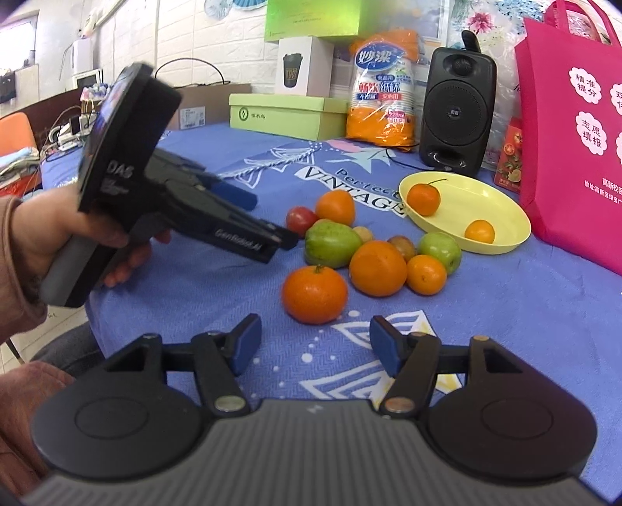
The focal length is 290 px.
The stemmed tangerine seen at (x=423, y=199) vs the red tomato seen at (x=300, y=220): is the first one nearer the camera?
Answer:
No
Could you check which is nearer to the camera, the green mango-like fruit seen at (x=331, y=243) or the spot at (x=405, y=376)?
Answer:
spot at (x=405, y=376)
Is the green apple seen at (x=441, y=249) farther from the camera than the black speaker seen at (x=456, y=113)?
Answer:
No
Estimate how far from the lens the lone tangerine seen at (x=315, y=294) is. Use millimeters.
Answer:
169
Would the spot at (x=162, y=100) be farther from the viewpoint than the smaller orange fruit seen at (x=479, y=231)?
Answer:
No
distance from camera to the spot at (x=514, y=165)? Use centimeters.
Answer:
39.1
